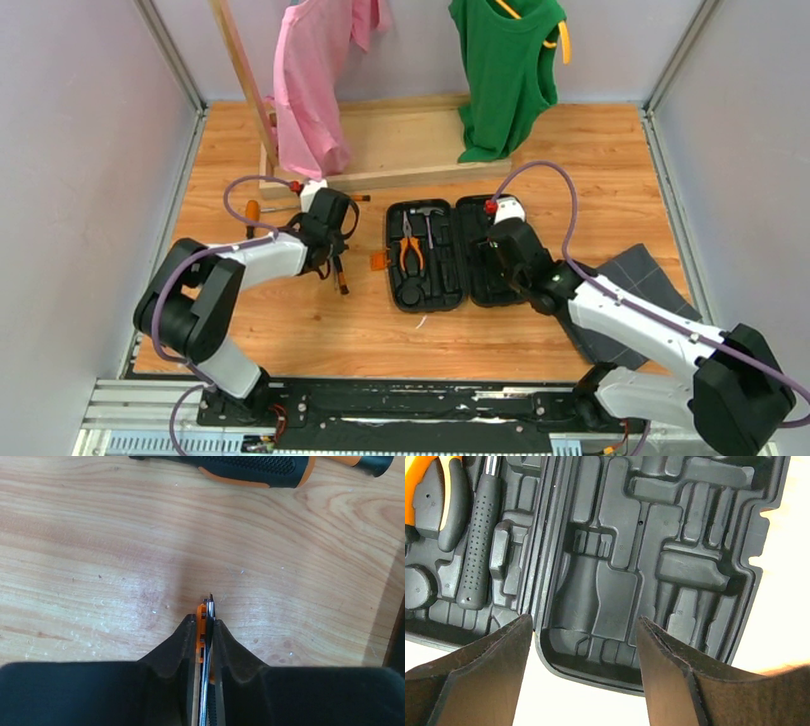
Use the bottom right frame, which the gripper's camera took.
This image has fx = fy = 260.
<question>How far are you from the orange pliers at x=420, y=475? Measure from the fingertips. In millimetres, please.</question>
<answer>176 millimetres.</answer>
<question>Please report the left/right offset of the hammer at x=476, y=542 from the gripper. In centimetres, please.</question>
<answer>8.4 centimetres to the left.</answer>
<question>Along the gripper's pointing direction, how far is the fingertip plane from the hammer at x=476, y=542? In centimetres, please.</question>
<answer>7.3 centimetres.</answer>
